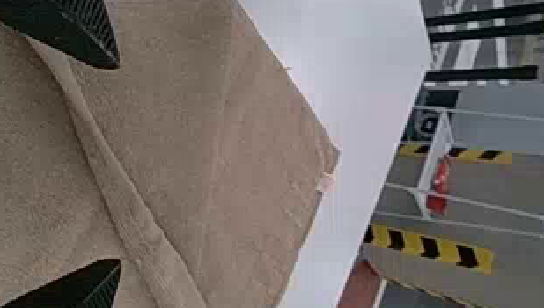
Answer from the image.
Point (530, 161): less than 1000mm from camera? No
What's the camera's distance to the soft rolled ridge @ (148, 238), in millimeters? 299mm
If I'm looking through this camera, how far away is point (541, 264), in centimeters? 176.2cm
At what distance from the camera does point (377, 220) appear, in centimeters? 228.0cm
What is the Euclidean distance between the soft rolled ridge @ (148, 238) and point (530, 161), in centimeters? 233.9cm
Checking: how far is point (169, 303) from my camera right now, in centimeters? 31.3cm
